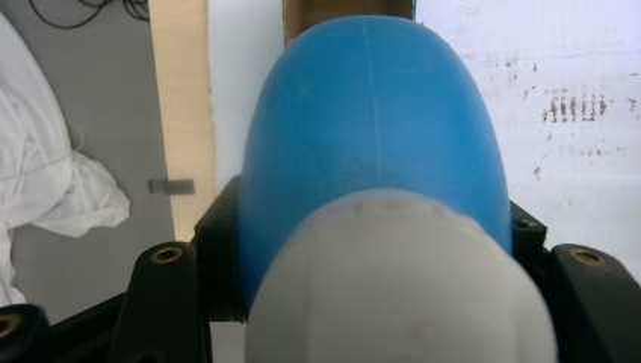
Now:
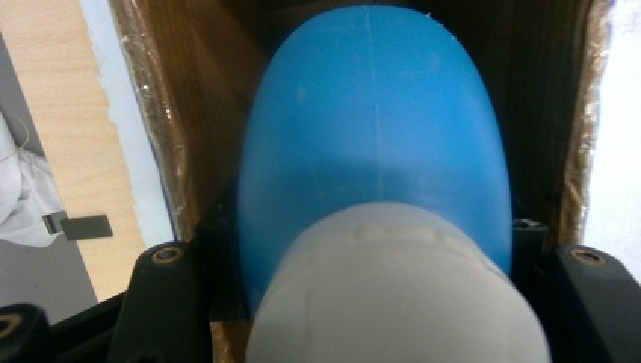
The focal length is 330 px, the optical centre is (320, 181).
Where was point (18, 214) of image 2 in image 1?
[62, 205]
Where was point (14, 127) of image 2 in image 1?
[73, 133]
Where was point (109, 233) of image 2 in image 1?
[193, 192]
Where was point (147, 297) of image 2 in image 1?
on the gripper
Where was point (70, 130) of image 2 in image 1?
[183, 126]
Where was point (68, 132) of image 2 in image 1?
[182, 127]
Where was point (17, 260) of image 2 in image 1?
[50, 248]
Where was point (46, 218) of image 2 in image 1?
[149, 182]
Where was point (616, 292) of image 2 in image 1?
on the gripper
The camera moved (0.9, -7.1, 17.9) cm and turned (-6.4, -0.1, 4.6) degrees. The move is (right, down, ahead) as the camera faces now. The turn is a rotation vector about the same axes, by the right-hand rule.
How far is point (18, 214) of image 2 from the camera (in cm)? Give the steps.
Same point in image 1: (62, 205)
Lens distortion: small
Corrected for the turn = (62, 205) rotated by (6.4, 0.1, -4.6) degrees = (66, 189)
Shift in x = 66 - 18 = 48 px
Pixels from centre = 66 - 320 = -254 px
Depth = (focal length * move right - pixels from centre * move ahead) / shift = (330 * 0.9 - (-254) * 17.9) / 48 = (297 - (-4546.6)) / 48 = 4843.6 / 48 = 100.9 cm
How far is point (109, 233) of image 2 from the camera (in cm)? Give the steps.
Same point in image 1: (193, 192)
Lens distortion: small
Corrected for the turn = (193, 192) rotated by (6.4, 0.1, -4.6) degrees = (193, 165)
Shift in x = 193 - 109 = 84 px
Pixels from centre = 193 - 320 = -127 px
Depth = (focal length * move right - pixels from centre * move ahead) / shift = (330 * 0.9 - (-127) * 17.9) / 84 = (297 - (-2273.3)) / 84 = 2570.3 / 84 = 30.6 cm
